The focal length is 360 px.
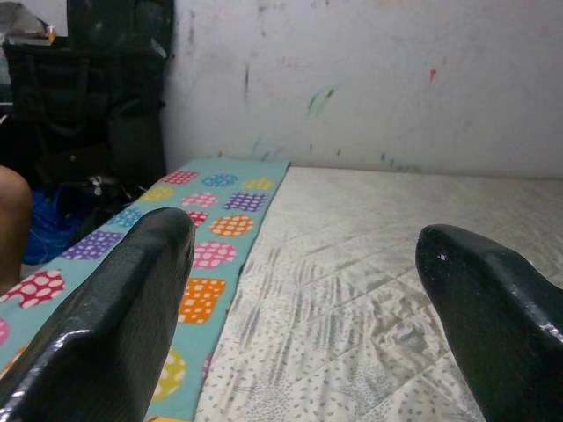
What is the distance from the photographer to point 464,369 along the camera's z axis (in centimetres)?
8.1

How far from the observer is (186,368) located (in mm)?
539

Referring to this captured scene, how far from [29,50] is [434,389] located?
1.385 m

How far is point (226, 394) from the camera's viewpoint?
504mm

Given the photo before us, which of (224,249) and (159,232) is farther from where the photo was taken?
(224,249)

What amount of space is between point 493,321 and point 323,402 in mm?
490

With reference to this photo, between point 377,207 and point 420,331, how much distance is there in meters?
0.531

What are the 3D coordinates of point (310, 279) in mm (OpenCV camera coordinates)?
(52, 149, 760)

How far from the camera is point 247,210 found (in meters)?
1.065

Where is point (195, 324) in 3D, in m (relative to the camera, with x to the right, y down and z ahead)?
(-0.157, 0.203, 0.625)

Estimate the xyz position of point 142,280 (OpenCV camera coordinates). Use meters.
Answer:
(-0.027, 0.014, 0.068)

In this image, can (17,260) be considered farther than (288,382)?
Yes

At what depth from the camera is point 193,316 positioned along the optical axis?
644 millimetres

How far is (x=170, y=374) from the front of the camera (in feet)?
1.731

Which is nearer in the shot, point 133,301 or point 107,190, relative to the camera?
point 133,301

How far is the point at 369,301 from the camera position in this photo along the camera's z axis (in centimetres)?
69.4

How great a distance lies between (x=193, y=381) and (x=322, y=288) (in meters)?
0.309

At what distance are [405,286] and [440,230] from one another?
2.298ft

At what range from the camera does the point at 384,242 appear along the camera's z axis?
0.913 m

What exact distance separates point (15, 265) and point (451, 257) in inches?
50.42

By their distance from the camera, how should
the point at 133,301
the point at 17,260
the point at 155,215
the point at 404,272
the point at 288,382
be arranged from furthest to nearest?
the point at 17,260 → the point at 404,272 → the point at 288,382 → the point at 155,215 → the point at 133,301

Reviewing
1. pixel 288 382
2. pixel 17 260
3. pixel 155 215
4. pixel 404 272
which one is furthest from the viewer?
pixel 17 260

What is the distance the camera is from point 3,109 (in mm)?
1231
